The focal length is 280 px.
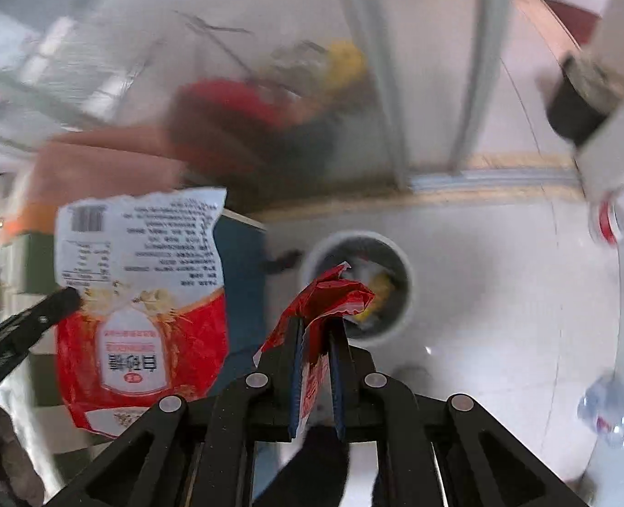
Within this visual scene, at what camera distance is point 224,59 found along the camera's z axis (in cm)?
31.4

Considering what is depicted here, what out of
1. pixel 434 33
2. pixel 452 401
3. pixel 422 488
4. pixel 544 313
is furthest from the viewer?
pixel 544 313

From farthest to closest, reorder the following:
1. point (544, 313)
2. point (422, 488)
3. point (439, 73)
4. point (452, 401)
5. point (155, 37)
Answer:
point (544, 313) → point (439, 73) → point (155, 37) → point (452, 401) → point (422, 488)

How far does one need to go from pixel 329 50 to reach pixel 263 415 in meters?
0.398

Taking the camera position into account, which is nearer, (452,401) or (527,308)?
(452,401)

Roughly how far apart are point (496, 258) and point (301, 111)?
66.0 cm

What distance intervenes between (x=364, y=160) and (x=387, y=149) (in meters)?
0.073

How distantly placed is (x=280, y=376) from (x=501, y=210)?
87.1cm

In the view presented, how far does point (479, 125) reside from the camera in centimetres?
49.0

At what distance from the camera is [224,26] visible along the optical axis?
253mm

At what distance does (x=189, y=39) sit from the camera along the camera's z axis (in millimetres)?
263

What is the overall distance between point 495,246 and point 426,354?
375mm

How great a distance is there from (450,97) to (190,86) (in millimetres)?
458

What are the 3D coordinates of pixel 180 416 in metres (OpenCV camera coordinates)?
(-0.035, 0.044, 0.061)

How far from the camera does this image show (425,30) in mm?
278

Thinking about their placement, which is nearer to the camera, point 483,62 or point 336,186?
point 483,62

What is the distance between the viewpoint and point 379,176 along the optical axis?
2.459 feet

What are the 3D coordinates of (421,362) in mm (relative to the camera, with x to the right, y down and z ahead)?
(316, 316, 738)

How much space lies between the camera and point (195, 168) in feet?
2.128

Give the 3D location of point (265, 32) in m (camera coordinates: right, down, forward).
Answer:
(-0.059, -0.274, 0.272)

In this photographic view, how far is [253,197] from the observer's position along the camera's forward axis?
0.878m

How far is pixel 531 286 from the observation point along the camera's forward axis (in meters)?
0.652

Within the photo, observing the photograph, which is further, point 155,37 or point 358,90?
point 358,90
